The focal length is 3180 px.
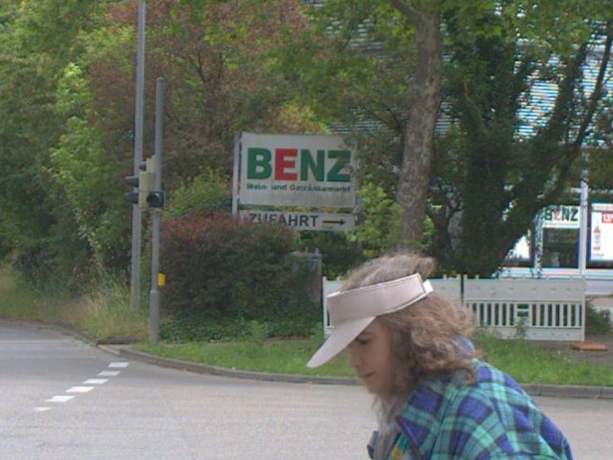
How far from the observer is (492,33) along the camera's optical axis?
50745 mm

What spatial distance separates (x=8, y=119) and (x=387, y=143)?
17685mm

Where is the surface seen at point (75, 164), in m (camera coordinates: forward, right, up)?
(65.24, -4.73, 1.35)

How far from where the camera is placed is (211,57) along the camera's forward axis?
190 ft

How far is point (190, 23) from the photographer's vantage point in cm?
5874

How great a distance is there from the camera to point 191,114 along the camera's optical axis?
2022 inches

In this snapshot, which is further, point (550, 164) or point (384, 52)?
point (550, 164)

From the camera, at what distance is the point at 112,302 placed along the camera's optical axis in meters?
65.2

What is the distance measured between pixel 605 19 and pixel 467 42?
341 cm

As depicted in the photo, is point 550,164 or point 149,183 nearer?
point 550,164

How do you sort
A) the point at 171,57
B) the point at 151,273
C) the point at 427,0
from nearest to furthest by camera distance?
the point at 427,0, the point at 171,57, the point at 151,273

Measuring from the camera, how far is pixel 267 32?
2021 inches

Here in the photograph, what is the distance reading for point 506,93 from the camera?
53.4m

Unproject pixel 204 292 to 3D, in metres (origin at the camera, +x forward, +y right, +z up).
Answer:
(53.43, -1.71, -1.04)

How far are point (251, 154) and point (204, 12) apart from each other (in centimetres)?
903

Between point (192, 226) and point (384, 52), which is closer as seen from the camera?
point (384, 52)

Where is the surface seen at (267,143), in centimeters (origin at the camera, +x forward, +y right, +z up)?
(5537, -66, 149)

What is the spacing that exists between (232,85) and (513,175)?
7.02m

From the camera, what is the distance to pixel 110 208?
62.6m

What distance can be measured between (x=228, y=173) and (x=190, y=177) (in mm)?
2628

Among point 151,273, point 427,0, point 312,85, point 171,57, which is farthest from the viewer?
point 151,273

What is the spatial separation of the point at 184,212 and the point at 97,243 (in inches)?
752

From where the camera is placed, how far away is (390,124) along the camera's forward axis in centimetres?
5526
